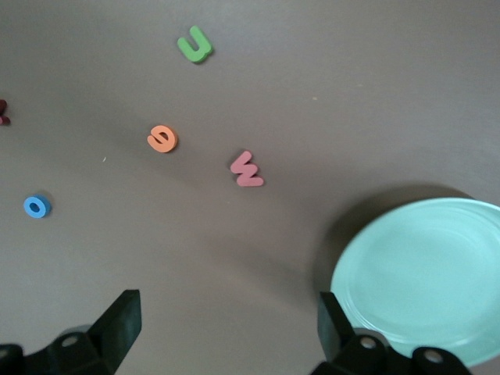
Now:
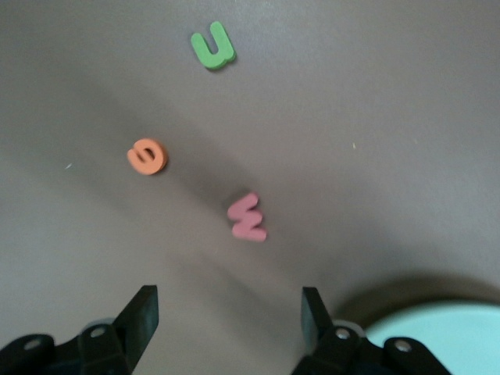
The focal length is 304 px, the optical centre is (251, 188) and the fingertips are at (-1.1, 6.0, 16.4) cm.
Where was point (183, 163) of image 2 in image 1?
[190, 139]
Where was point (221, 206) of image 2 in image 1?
[225, 166]
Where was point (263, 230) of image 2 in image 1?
[260, 177]
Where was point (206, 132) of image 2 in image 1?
[203, 111]
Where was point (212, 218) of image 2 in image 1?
[219, 176]
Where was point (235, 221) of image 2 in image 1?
[237, 174]
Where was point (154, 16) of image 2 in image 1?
[146, 31]
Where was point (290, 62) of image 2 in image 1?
[254, 45]
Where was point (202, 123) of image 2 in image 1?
[198, 105]
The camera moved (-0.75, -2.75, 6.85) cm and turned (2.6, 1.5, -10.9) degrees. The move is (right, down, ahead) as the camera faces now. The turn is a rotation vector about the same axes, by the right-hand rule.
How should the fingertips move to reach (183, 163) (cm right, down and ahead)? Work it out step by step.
Match in image 1: (190, 139)
Lens distortion: small
Without the rotation = (190, 139) rotated by (-2.6, -1.5, 10.9) degrees = (191, 141)
Disparity in y = 141 − 163 = -22 px
Pixels from centre = 141 − 188 = -47 px
Depth = (focal length × move down − pixels from centre × move ahead) / disparity = (304 × (-2.75) − (-47) × 6.85) / (-22) = (-836 − (-321.95)) / (-22) = -514.05 / (-22) = 23.4 cm
Right of the camera = (x − centre x) × depth / focal length = (183 − 251) × 23.4 / 304 = -5.2 cm
Down from the camera = (y − centre y) × depth / focal length = (163 − 188) × 23.4 / 304 = -1.9 cm
From the fingertips = (right, down, depth) − fingertips = (-5.2, -1.9, 23.4) − (-1.1, 6.0, 16.4) = (-4.1, -7.9, 7.0) cm
Between the fingers? no
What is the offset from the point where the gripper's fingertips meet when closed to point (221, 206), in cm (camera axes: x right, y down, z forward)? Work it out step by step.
Match in image 1: (225, 166)
Lens distortion: small
Without the rotation = (225, 166) rotated by (-2.6, -1.5, 10.9) degrees = (220, 174)
Disparity in y = 174 − 206 = -32 px
Pixels from centre = 174 − 188 = -14 px
Depth = (focal length × move down − pixels from centre × move ahead) / disparity = (304 × (-2.75) − (-14) × 6.85) / (-32) = (-836 − (-95.9)) / (-32) = -740.1 / (-32) = 23.1 cm
Right of the camera = (x − centre x) × depth / focal length = (221 − 251) × 23.1 / 304 = -2.3 cm
Down from the camera = (y − centre y) × depth / focal length = (206 − 188) × 23.1 / 304 = 1.4 cm
From the fingertips = (right, down, depth) − fingertips = (-2.3, 1.4, 23.1) − (-1.1, 6.0, 16.4) = (-1.2, -4.6, 6.7) cm
Between the fingers? no
